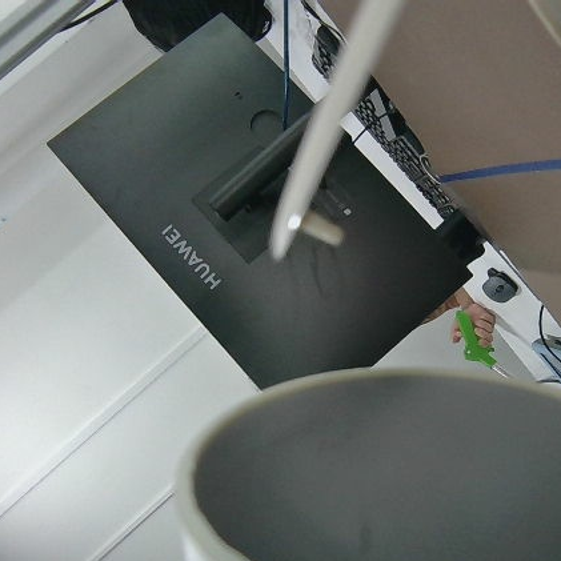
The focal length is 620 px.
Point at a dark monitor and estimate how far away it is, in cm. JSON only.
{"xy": [155, 152], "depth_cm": 84.0}
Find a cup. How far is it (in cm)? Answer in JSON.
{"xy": [413, 505], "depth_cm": 14.8}
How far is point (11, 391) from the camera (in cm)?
244.7
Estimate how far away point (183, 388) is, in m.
2.608
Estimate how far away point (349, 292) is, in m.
0.814
